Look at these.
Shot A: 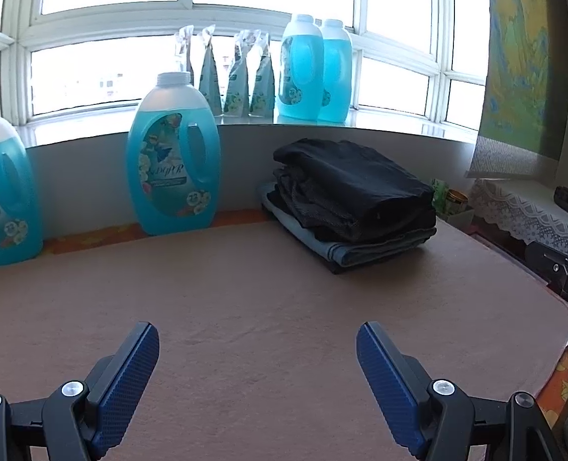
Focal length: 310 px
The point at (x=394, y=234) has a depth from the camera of 491 millimetres.
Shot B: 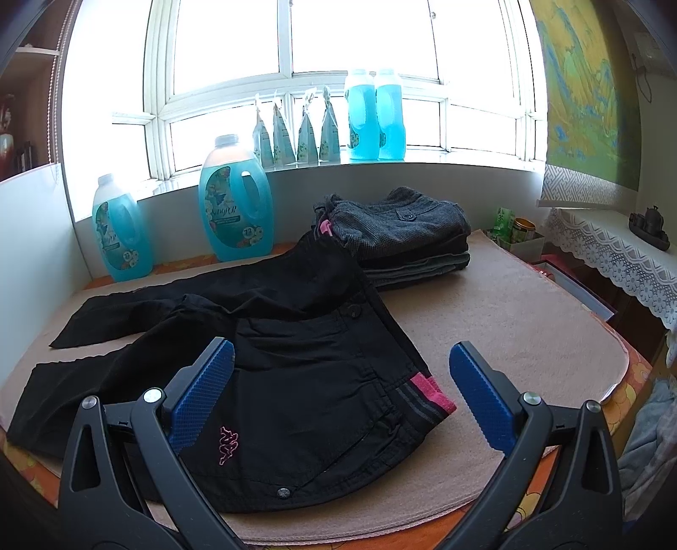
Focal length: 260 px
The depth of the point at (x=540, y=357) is 246 millimetres.
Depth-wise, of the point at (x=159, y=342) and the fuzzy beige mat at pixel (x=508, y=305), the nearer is the point at (x=159, y=342).
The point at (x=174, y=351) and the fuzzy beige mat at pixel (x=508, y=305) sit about 486 millimetres from each other.
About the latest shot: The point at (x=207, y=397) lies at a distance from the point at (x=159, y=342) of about 249 millimetres.
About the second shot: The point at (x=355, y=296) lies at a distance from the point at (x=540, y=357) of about 270 millimetres.
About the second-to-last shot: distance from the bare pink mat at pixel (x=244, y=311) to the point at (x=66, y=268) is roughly 297 millimetres
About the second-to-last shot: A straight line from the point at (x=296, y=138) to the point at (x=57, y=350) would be 581 millimetres long.
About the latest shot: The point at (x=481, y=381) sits 77 millimetres from the camera.
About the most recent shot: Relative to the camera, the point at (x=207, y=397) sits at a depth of 80 millimetres.
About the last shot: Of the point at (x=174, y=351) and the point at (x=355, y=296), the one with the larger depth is the point at (x=355, y=296).
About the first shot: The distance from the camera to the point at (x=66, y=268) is 393 millimetres.
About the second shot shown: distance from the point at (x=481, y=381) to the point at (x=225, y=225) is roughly 556 millimetres
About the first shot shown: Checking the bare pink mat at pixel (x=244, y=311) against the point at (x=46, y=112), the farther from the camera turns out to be the point at (x=46, y=112).
